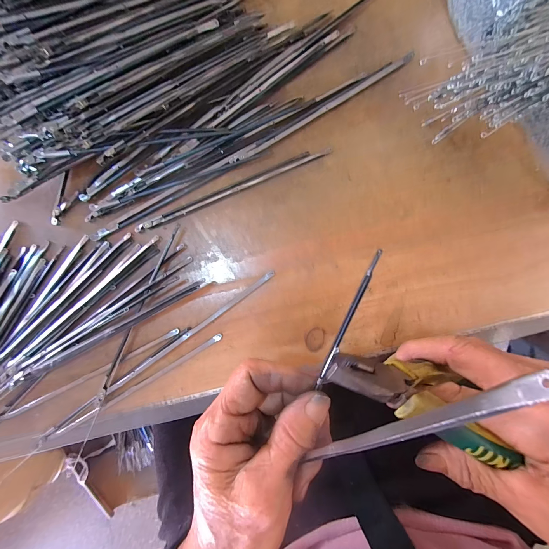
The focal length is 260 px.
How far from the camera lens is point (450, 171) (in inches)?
9.01

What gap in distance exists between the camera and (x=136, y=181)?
236 mm

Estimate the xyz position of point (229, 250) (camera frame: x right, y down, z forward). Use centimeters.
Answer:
(-4.1, -2.2, 23.7)

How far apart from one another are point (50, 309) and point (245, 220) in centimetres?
19.2

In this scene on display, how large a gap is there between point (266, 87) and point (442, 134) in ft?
0.506

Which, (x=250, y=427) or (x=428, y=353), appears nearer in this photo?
(x=250, y=427)

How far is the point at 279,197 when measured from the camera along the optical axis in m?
0.237

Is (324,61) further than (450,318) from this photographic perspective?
Yes

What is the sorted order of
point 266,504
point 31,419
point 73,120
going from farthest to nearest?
point 31,419 → point 73,120 → point 266,504

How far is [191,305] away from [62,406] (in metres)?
0.150

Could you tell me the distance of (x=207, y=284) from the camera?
0.773 feet

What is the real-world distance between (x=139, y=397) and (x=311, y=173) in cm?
25.2

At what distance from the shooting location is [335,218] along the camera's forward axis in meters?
0.231

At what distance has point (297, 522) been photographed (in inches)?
9.75

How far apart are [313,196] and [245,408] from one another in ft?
0.583

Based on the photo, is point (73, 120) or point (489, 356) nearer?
point (489, 356)

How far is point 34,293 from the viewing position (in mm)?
241

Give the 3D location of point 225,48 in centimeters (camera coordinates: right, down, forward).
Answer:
(-4.3, -20.0, 23.1)

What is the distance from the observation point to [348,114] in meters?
0.239

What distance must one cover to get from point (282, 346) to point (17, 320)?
24.1 centimetres

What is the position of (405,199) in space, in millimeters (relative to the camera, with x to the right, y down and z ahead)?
(115, -66, 229)

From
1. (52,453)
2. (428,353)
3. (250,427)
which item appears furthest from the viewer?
(52,453)

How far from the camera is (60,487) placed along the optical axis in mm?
843
